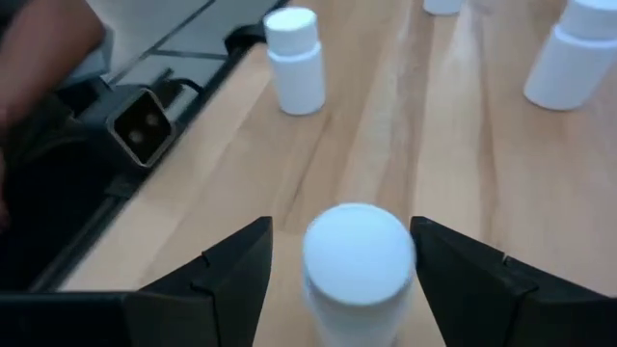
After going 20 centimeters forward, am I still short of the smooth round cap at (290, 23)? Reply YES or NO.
NO.
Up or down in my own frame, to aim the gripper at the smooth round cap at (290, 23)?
Up.
